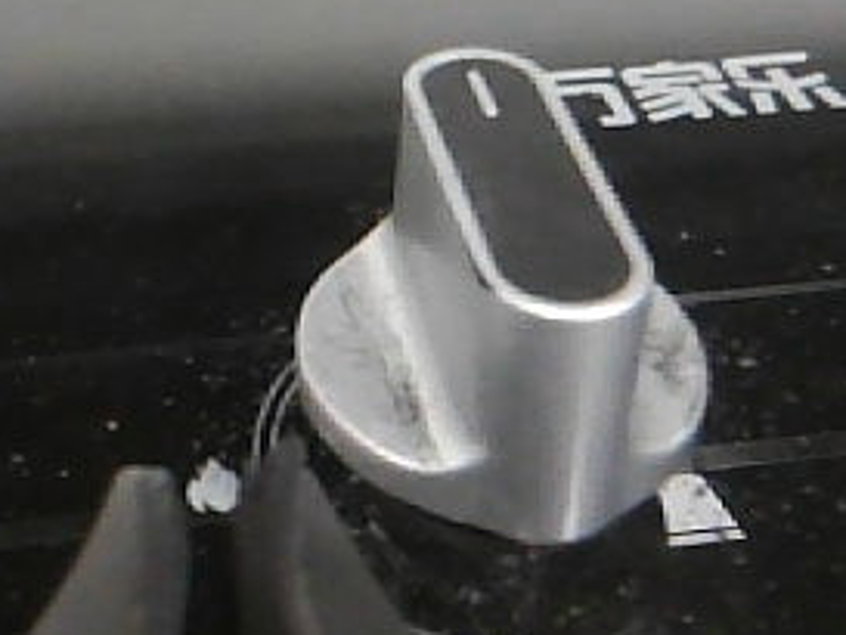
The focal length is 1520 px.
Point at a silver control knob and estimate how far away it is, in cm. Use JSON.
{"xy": [503, 370], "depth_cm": 13.6}
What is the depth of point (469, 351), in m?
0.140
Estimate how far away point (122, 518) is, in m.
0.102
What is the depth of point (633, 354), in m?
0.134
